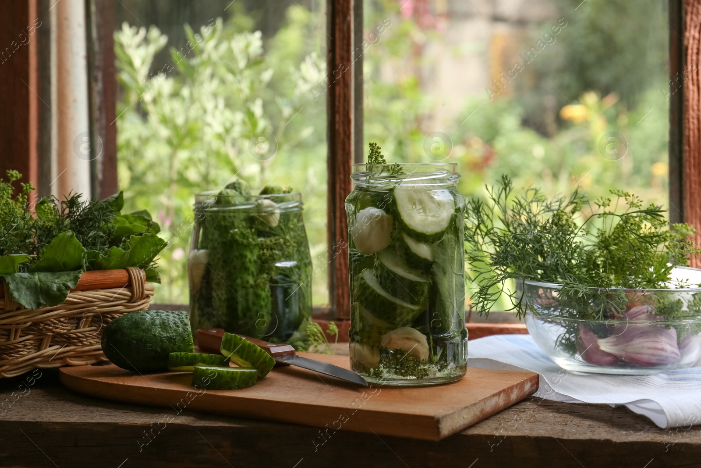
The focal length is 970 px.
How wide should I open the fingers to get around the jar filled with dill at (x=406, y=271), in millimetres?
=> 86mm
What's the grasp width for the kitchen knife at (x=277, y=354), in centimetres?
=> 1.7cm
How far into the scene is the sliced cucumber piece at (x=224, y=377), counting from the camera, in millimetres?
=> 749mm
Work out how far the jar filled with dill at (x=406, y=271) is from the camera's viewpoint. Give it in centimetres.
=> 74.0cm
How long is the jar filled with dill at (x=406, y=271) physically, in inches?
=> 6.6in
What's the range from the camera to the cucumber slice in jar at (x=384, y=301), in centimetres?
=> 74.2cm
